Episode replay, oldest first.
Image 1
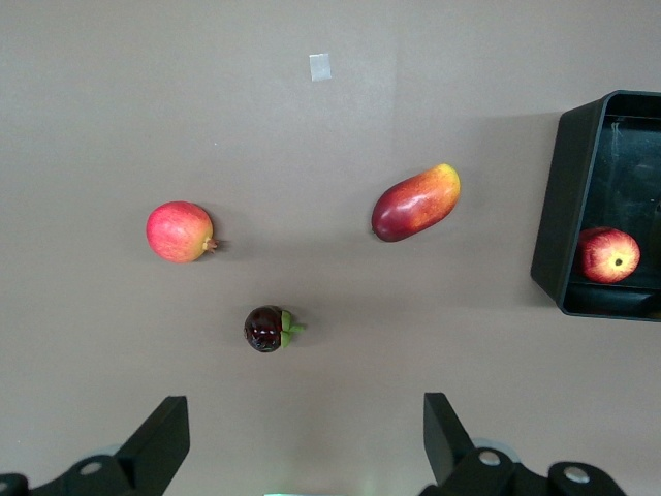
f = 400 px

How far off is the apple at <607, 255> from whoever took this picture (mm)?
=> 473
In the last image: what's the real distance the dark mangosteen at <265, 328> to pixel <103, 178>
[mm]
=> 294
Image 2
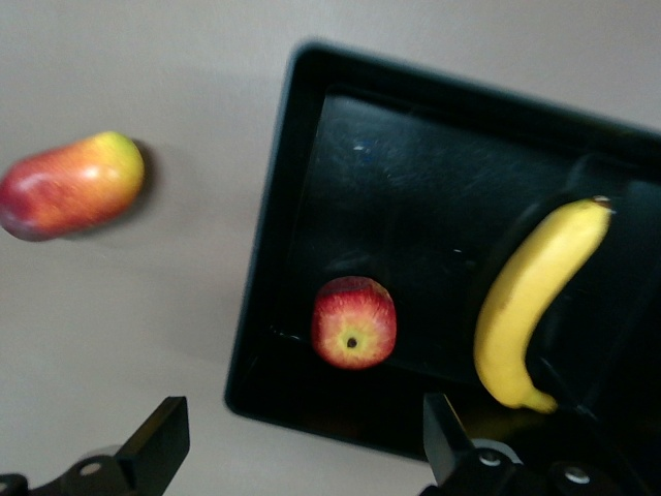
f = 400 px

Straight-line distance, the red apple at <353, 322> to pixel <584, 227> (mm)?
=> 166
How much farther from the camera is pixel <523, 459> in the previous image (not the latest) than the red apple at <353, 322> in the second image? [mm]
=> 330
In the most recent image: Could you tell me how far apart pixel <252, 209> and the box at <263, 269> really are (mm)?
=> 82
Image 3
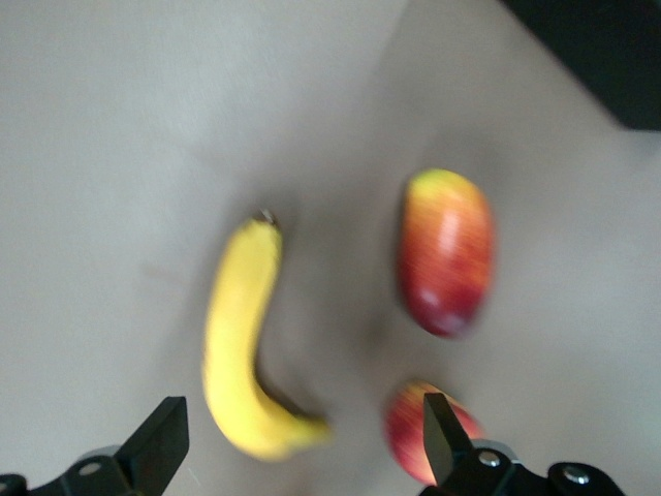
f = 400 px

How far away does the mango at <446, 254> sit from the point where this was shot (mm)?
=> 262
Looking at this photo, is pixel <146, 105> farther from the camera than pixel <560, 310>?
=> nope
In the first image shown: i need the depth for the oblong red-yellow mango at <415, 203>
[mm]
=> 469
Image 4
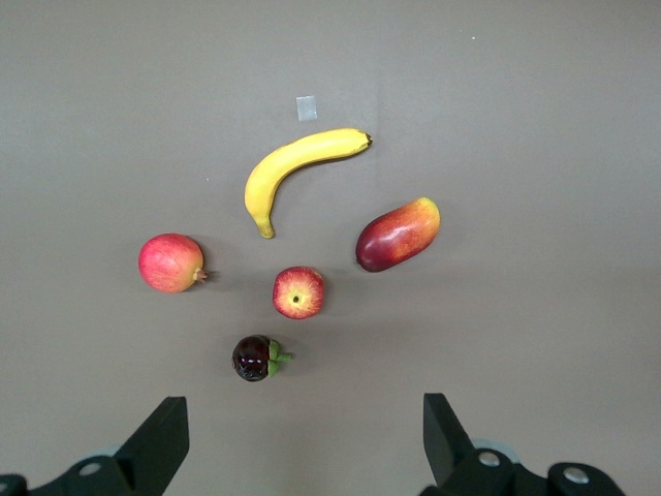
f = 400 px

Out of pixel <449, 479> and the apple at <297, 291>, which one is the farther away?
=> apple at <297, 291>
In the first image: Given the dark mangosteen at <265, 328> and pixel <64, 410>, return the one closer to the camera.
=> dark mangosteen at <265, 328>
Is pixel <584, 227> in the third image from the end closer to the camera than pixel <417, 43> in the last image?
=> yep
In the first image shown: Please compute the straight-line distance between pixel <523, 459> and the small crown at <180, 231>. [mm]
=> 606
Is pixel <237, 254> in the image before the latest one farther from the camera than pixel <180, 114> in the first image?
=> nope
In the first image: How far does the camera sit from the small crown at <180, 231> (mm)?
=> 476
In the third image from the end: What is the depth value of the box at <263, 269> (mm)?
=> 269
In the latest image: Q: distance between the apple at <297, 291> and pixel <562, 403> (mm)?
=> 425
